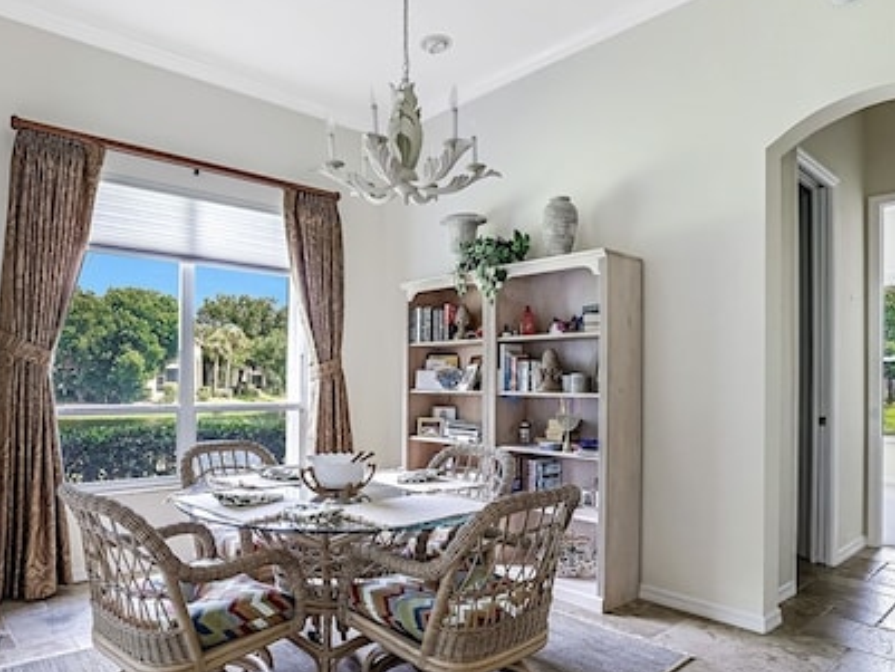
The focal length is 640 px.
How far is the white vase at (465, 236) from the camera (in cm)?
427.3
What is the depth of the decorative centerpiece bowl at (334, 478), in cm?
258.6
